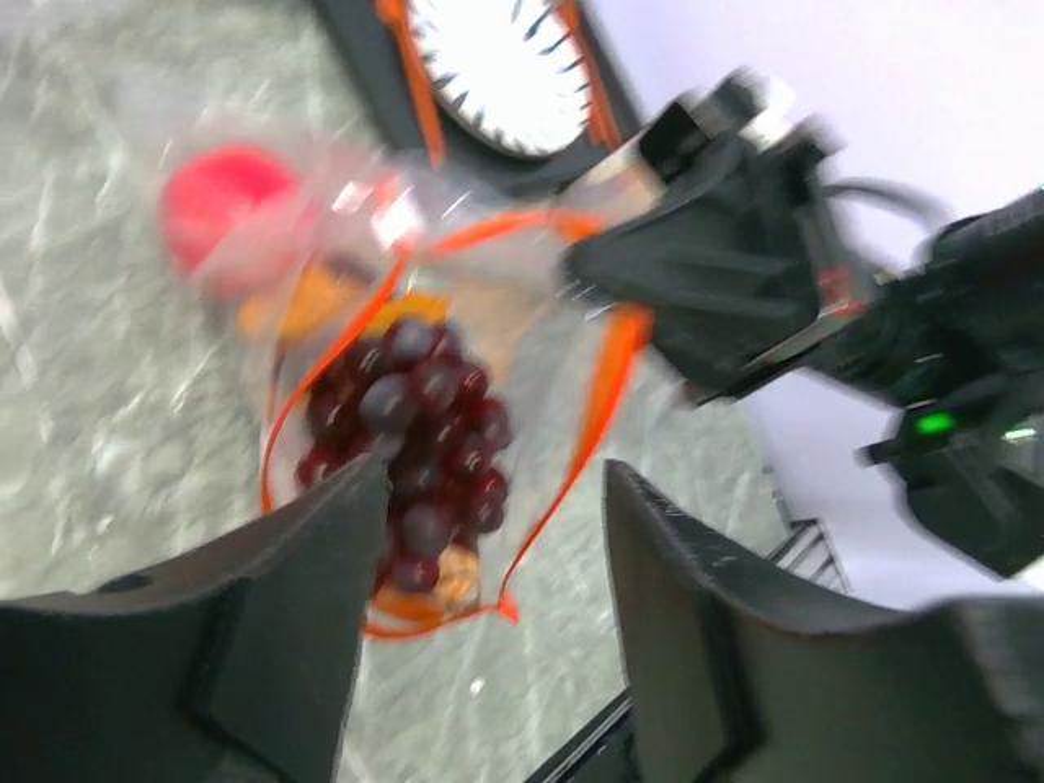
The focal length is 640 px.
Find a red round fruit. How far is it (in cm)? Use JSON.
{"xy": [415, 575], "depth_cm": 24.6}
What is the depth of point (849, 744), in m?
0.045
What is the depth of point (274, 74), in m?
0.447
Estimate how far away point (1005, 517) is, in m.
0.260
